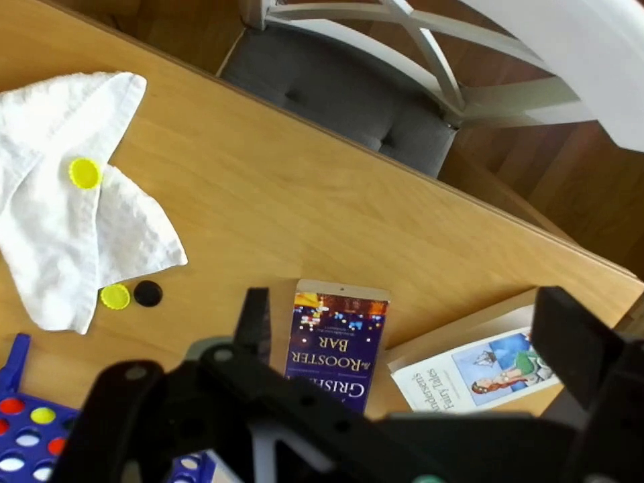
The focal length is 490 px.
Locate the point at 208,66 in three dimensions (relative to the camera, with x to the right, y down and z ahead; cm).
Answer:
(-27.1, -41.8, 117.6)

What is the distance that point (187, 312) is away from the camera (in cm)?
56.8

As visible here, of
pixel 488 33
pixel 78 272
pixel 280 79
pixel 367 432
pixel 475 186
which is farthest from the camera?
pixel 475 186

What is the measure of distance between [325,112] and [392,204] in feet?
0.902

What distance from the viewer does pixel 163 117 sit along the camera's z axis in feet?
1.589

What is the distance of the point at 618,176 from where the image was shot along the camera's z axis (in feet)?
4.345

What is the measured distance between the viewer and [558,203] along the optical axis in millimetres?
1350

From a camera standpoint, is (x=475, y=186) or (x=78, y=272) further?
(x=475, y=186)

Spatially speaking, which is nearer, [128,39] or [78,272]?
[128,39]

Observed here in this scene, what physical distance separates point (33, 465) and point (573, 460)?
55.6cm

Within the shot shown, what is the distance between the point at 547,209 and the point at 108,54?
1.215 meters

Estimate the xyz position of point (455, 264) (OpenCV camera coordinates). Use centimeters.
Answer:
(14.9, 2.6, 55.0)

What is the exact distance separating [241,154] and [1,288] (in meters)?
0.319

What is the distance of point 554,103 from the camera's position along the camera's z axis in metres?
0.468

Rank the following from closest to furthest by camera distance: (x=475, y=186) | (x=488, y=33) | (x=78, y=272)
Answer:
(x=488, y=33) < (x=78, y=272) < (x=475, y=186)

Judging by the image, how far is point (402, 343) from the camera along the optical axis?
58.8 cm

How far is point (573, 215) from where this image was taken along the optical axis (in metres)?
1.364

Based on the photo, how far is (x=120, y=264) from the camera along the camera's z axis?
528mm

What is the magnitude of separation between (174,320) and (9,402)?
0.644 ft

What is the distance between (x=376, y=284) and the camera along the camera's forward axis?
0.558m

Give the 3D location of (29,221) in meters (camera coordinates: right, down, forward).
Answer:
(-0.299, -0.021, 0.499)

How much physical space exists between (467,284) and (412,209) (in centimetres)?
11.3

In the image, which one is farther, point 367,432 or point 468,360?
point 468,360
